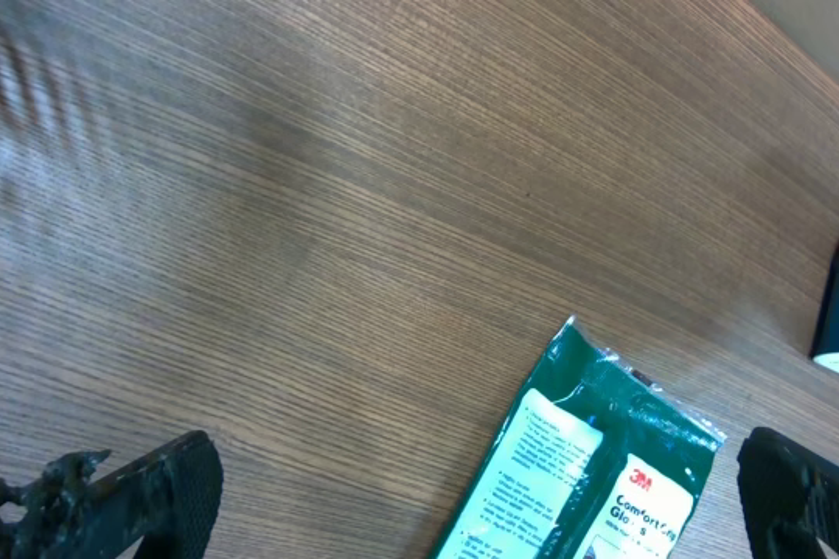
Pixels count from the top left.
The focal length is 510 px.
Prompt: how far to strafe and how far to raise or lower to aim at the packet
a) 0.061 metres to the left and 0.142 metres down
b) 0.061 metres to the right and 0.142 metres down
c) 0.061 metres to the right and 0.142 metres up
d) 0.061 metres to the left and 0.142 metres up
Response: b

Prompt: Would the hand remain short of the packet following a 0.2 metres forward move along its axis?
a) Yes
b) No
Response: b

